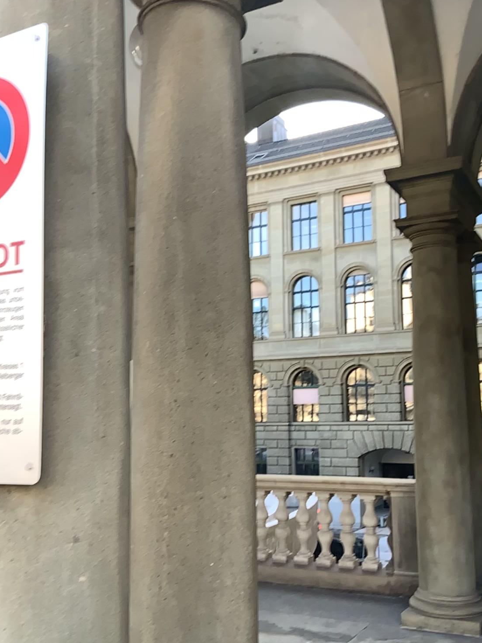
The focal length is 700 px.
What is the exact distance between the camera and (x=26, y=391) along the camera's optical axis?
1494 mm

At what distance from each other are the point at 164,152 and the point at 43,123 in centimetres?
69

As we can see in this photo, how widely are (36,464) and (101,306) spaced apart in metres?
0.44

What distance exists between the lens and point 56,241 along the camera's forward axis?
1.59m

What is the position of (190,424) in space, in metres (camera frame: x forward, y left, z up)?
(2.14, 0.16, -0.32)

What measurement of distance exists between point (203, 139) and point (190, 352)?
0.71 meters

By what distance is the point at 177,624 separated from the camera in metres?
2.06

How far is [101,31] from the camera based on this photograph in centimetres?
179

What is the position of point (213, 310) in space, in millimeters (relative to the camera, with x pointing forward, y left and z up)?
(2226, 88, 36)

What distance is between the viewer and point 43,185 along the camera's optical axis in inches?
62.0

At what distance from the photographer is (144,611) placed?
1965 millimetres

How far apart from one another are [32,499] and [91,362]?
1.12ft

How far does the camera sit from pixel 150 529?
205 cm

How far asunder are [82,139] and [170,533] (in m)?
1.14

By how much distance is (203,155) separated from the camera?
2.29 metres

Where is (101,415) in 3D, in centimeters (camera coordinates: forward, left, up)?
(170, 34, -23)

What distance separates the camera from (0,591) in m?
1.49
